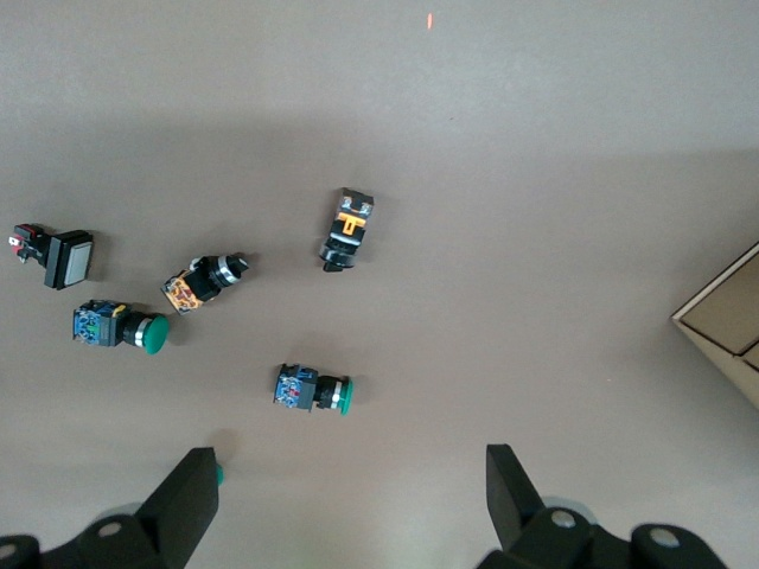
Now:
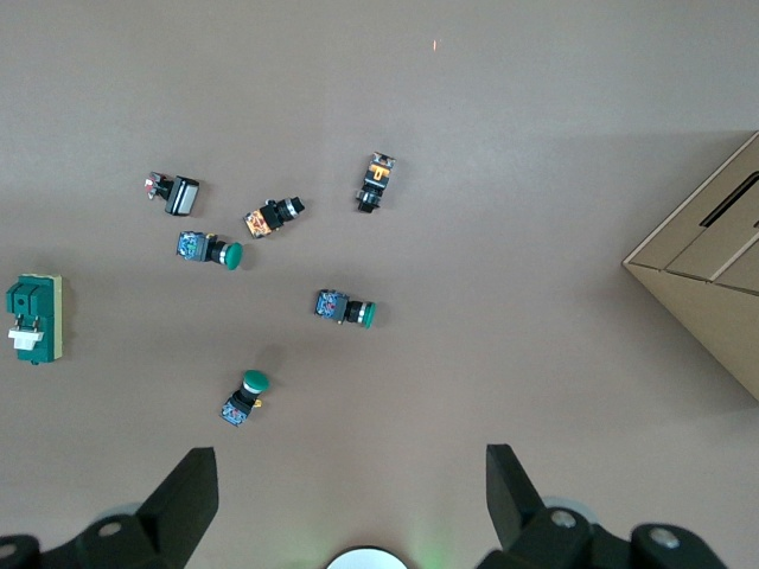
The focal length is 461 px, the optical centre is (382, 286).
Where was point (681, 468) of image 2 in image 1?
[711, 528]
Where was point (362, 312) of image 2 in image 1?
[336, 396]
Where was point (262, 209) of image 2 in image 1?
[187, 277]
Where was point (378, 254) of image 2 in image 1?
[355, 319]
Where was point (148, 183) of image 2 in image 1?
[13, 242]
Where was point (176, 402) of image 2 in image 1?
[109, 497]
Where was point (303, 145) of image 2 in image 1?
[237, 177]
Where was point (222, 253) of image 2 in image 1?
[138, 334]
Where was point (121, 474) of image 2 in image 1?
out of view
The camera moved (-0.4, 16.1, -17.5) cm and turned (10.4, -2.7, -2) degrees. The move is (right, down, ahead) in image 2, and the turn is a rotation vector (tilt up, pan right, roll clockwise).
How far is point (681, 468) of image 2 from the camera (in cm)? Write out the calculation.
Same point in image 1: (711, 528)
Lens distortion: small
Without the rotation = (711, 528) rotated by (-10.4, 2.7, 2) degrees = (780, 675)
Disparity in y = 675 − 468 = 207 px
Pixels from centre = 675 − 286 = 389 px
Depth = (focal length × move down − pixels from centre × move ahead) ÷ disparity = (461 × 16.1 − 389 × (-17.5)) ÷ 207 = (7422.1 − (-6807.5)) ÷ 207 = 14229.6 ÷ 207 = 68.7 cm
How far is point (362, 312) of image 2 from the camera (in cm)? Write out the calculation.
Same point in image 1: (336, 396)
Lens distortion: small
Without the rotation = (336, 396) rotated by (-10.4, 2.7, 2) degrees = (350, 487)
Disparity in y = 487 − 312 = 175 px
Pixels from centre = 487 − 286 = 201 px
Depth = (focal length × move down − pixels from centre × move ahead) ÷ disparity = (461 × 16.1 − 201 × (-17.5)) ÷ 175 = (7422.1 − (-3517.5)) ÷ 175 = 10939.6 ÷ 175 = 62.5 cm
